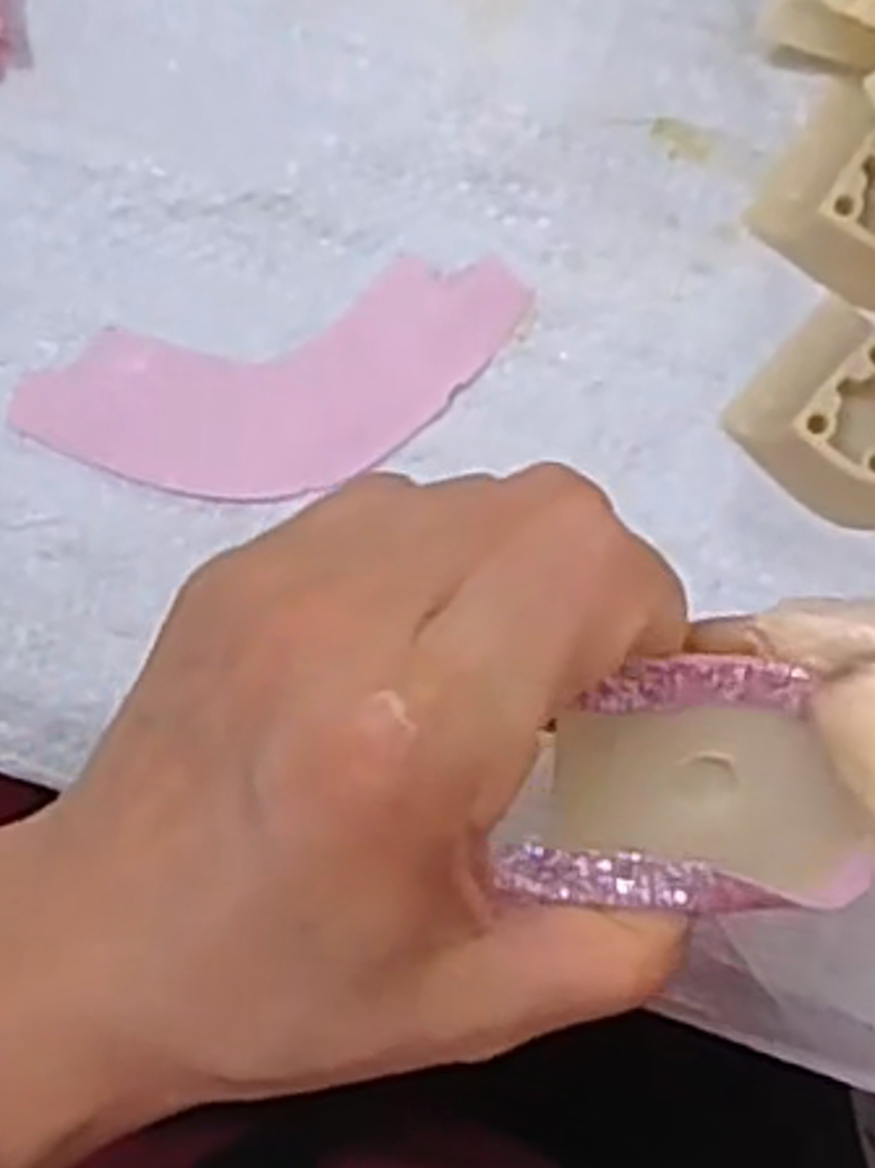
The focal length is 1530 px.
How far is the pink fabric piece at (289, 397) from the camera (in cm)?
36.2
